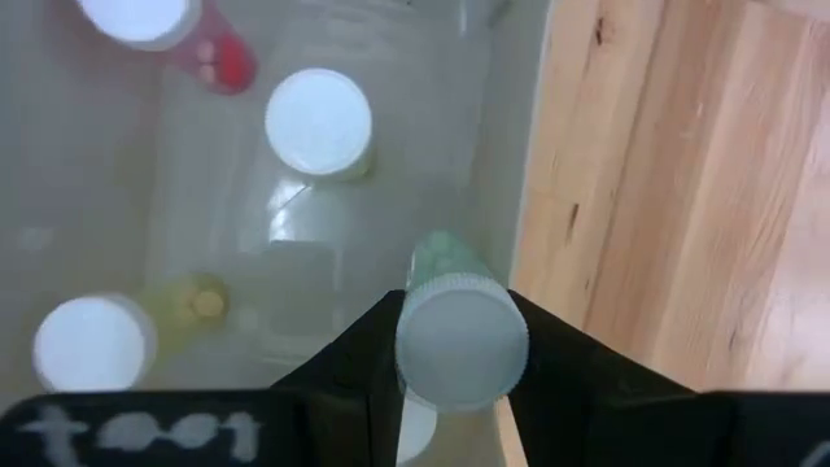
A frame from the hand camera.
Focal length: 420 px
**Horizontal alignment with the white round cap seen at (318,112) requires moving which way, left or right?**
Left

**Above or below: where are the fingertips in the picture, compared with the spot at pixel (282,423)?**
Above

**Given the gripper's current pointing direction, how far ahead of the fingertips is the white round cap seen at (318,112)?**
1.0 centimetres

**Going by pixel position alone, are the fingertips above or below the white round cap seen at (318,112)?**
Below

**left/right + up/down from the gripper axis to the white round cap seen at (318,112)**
Left: 3.4 centimetres and up: 4.9 centimetres

